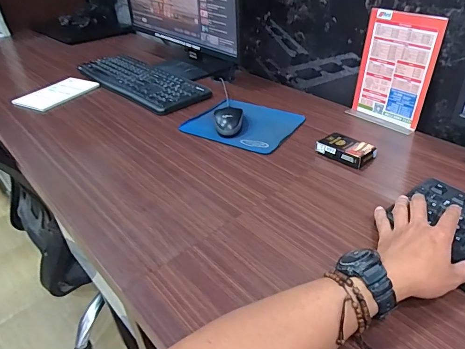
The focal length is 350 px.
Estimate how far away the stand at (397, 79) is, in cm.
70.6
